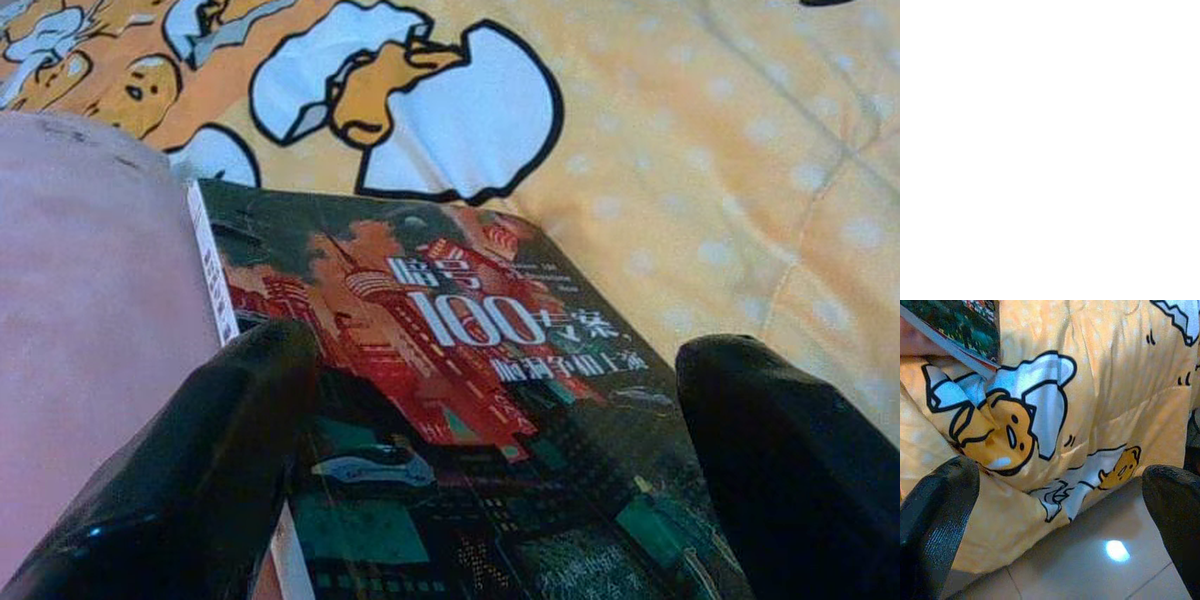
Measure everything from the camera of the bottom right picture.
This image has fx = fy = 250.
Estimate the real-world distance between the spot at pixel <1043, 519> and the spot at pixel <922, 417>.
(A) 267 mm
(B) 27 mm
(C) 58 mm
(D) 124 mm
A
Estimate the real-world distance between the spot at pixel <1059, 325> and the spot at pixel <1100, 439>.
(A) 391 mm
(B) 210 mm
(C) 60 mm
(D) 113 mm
B
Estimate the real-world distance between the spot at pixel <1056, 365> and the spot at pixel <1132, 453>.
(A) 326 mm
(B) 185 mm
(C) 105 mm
A
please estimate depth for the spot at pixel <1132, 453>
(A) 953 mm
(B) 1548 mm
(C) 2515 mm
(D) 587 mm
D
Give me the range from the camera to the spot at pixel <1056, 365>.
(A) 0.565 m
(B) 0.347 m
B
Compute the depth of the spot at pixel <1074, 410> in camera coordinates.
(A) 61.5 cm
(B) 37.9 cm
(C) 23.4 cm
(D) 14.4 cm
B
